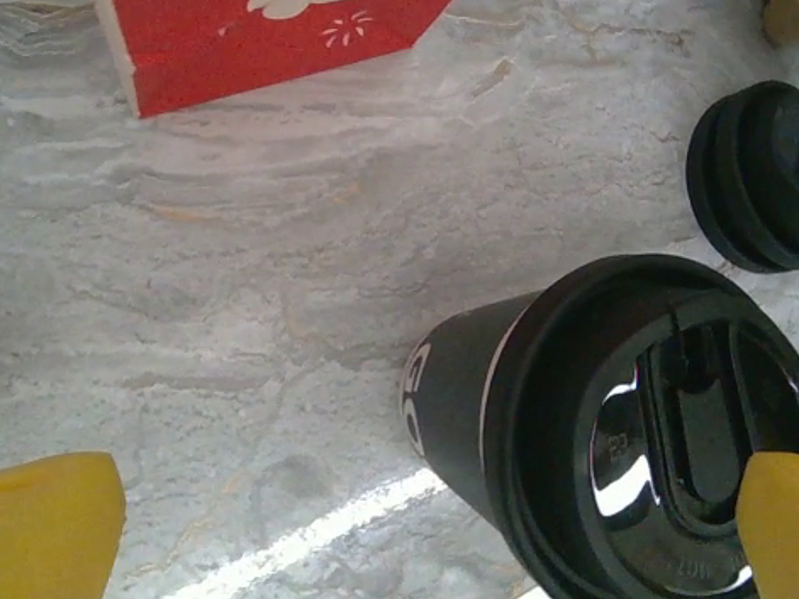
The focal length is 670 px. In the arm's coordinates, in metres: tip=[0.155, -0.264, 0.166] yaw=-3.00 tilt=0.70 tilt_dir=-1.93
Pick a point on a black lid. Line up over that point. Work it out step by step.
Black lid: pixel (779, 179)
Going straight down, the gripper lands at: (268, 402)
Error right in the picture ~ 0.203 m
Error up in the picture ~ 0.089 m
Picture right, in the arm's axes = (cos(yaw), sin(yaw)) = (cos(-3.00), sin(-3.00)) = (-0.990, -0.141)
Picture up, in the arm's axes = (-sin(yaw), cos(yaw)) = (0.141, -0.990)
Move = error right * picture right + error up * picture up = 0.203 * (-0.990, -0.141) + 0.089 * (0.141, -0.990) = (-0.188, -0.117) m
Goal = tip + move = (0.155, -0.264) + (-0.188, -0.117) = (-0.033, -0.381) m
Length of the move = sqrt((-0.188)**2 + (-0.117)**2) = 0.221 m
Lined up already (within 0.02 m)? 0.221 >= 0.02, so no
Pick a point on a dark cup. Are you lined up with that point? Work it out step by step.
Dark cup: pixel (594, 409)
Going straight down, the gripper lands at: (268, 402)
Error right in the picture ~ 0.047 m
Error up in the picture ~ 0.008 m
Picture right, in the arm's axes = (cos(yaw), sin(yaw)) = (cos(-3.00), sin(-3.00)) = (-0.990, -0.141)
Picture up, in the arm's axes = (-sin(yaw), cos(yaw)) = (0.141, -0.990)
Move = error right * picture right + error up * picture up = 0.047 * (-0.990, -0.141) + 0.008 * (0.141, -0.990) = (-0.045, -0.015) m
Goal = tip + move = (0.155, -0.264) + (-0.045, -0.015) = (0.110, -0.279) m
Length of the move = sqrt((-0.045)**2 + (-0.015)**2) = 0.047 m
Lined up (within 0.02 m)? 0.047 >= 0.02, so no
